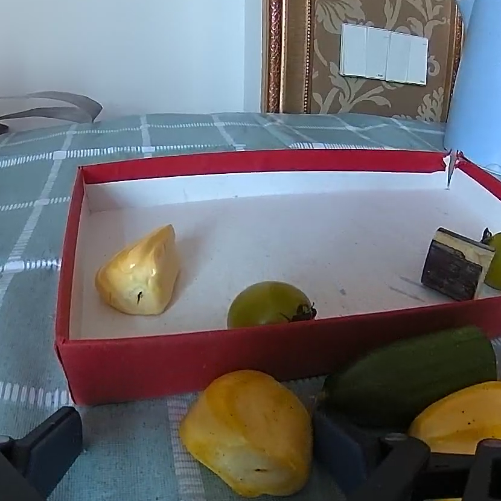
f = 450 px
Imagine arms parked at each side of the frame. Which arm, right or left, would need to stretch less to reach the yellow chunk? Left
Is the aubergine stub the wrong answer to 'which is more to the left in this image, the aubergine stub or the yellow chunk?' Yes
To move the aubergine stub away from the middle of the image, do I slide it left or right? Right
